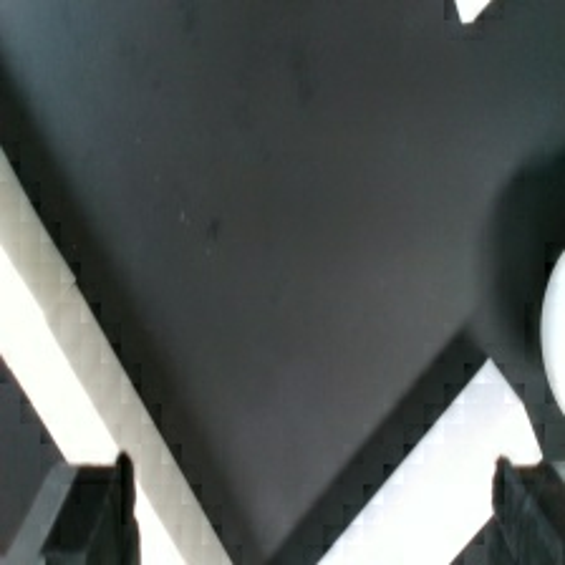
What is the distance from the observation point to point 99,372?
0.191 m

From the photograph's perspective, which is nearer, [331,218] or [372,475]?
[331,218]

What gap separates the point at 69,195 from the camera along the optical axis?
0.631 ft

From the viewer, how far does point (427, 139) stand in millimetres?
194

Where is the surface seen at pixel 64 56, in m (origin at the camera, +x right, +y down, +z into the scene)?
(-0.101, -0.057, 0.182)

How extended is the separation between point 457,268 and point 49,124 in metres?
0.203

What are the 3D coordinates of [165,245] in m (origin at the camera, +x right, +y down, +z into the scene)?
(-0.060, -0.009, 0.198)

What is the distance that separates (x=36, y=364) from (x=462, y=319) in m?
0.204

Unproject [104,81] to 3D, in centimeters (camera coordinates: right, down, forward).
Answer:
(-8.4, -5.1, 18.5)

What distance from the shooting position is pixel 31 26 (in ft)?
0.589

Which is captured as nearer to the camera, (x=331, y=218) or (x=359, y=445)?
(x=331, y=218)

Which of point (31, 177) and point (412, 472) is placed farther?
point (412, 472)

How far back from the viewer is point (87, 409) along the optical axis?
17.8 cm

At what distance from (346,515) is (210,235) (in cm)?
11.7

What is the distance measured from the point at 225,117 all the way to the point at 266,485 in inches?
4.50

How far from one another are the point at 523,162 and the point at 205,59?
0.516 feet

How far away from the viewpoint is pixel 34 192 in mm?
192

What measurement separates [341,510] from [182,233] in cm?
12.3

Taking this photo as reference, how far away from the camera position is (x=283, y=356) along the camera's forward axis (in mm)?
210

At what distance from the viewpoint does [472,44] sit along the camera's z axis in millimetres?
188

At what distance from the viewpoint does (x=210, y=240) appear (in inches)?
7.82
